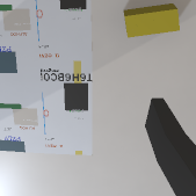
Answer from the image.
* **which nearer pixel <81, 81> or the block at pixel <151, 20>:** The block at pixel <151, 20>
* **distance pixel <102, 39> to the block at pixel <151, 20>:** 7.1 centimetres
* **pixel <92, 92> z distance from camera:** 46.1 centimetres
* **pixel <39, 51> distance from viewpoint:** 43.7 centimetres
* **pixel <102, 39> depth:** 42.8 centimetres
